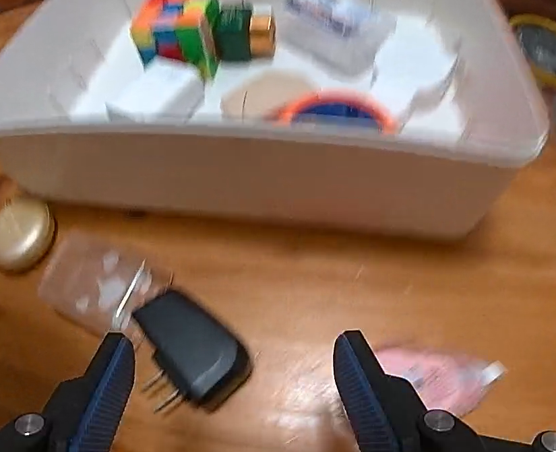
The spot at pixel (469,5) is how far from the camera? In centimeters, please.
23.5 cm
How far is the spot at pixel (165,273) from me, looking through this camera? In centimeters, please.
22.2 cm
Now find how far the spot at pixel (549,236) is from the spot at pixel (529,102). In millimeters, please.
99 mm
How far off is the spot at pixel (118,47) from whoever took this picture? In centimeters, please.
33.7 cm
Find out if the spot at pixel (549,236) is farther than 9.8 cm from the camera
Yes
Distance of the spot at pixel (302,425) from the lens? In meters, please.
0.179 m
